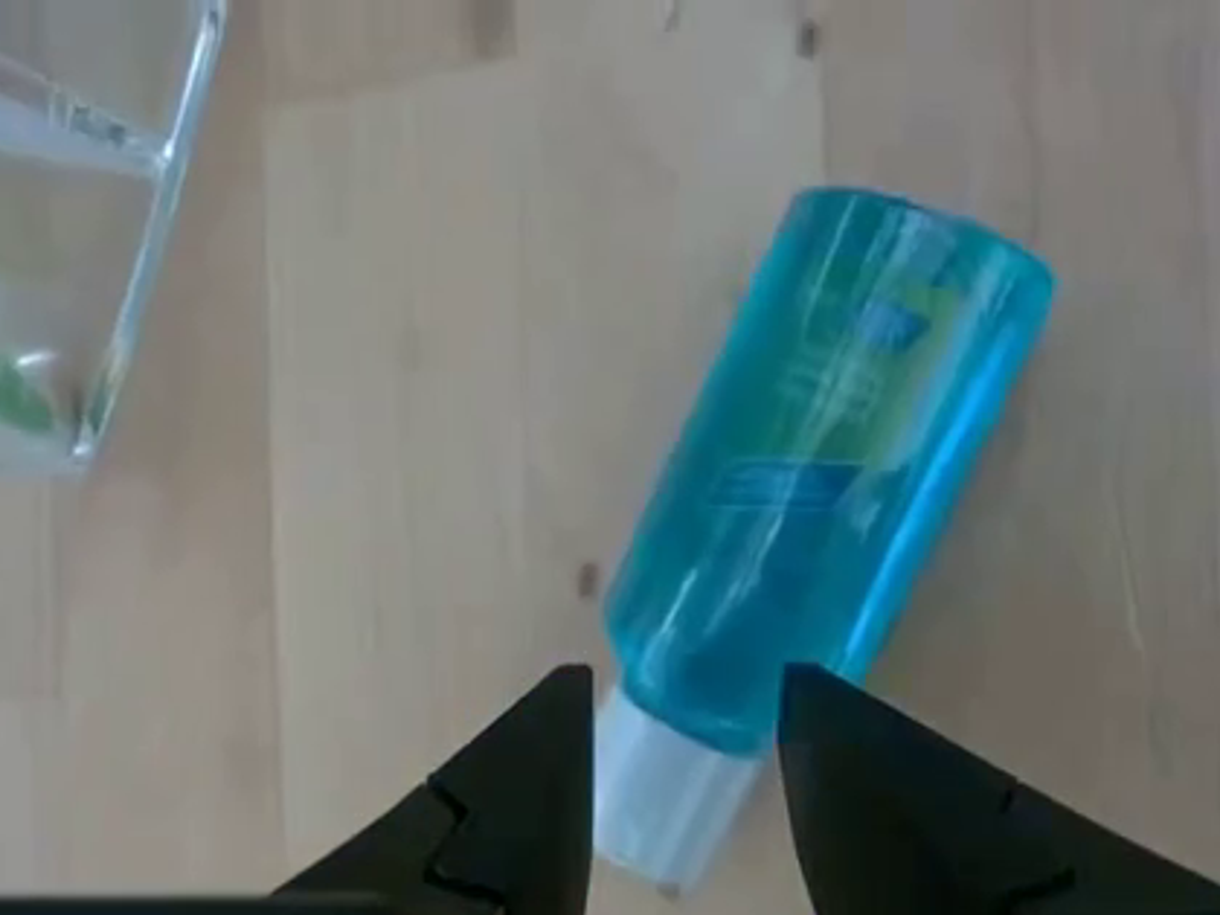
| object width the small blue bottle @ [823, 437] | 1.4 in |
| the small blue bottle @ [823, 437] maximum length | 3.6 in |
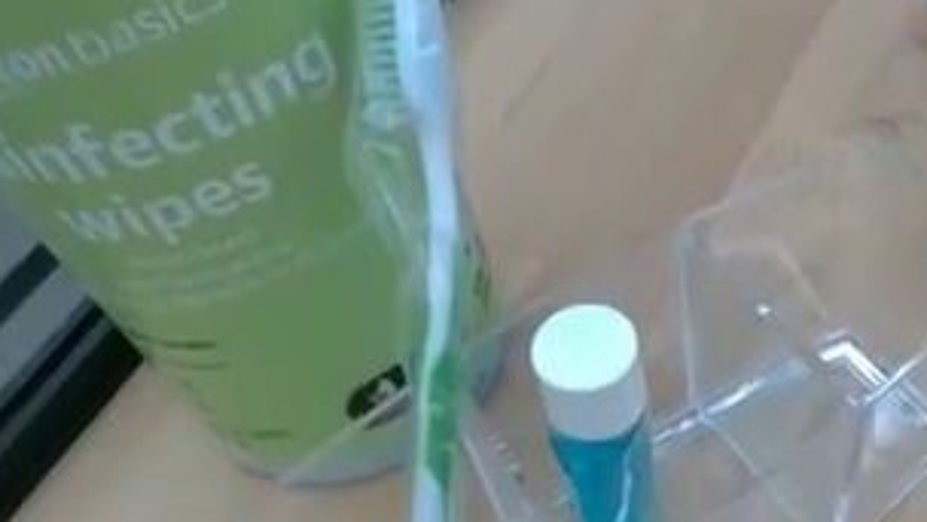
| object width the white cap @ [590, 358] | 0.8 in |
